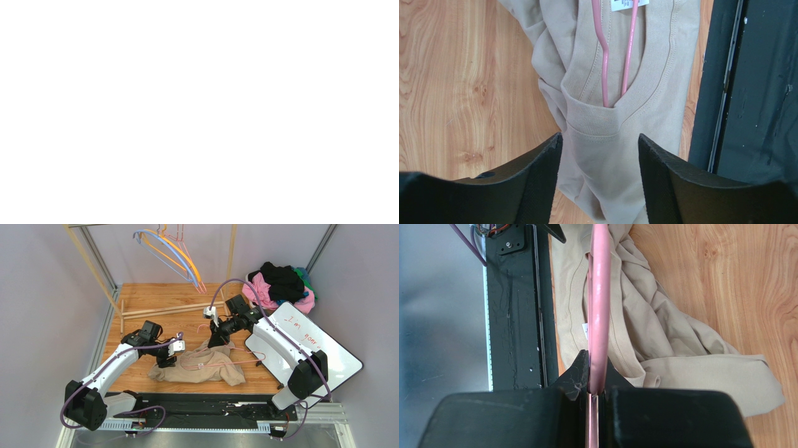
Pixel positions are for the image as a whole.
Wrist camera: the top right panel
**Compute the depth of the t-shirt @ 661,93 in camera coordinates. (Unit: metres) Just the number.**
0.188

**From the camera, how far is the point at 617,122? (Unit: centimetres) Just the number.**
16.4

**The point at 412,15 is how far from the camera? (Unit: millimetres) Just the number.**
247

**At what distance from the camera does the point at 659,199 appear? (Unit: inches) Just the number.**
3.8

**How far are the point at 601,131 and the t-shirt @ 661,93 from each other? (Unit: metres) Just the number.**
0.072

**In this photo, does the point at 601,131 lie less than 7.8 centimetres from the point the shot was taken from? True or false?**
False

